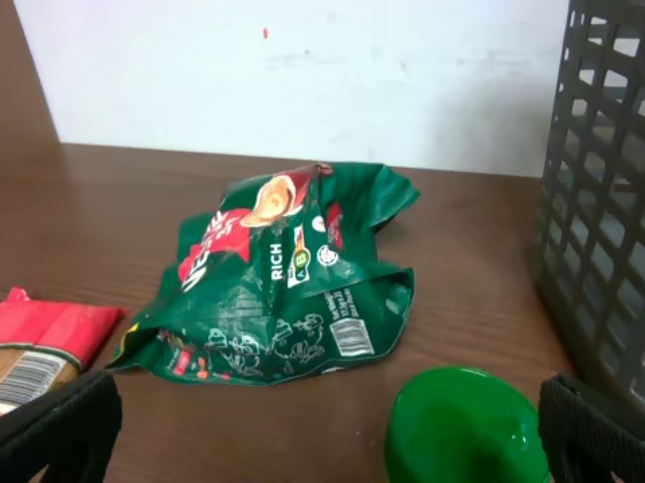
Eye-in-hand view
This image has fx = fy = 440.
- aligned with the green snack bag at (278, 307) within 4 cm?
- no
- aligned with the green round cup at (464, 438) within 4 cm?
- no
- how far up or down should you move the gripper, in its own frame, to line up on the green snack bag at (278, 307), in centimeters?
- down: 8.5 cm
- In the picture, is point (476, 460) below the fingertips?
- yes
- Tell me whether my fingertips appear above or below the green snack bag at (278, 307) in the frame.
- below
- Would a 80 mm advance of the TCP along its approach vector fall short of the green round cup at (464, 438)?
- no
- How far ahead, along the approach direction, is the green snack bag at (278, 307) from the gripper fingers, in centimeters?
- ~15.6 cm
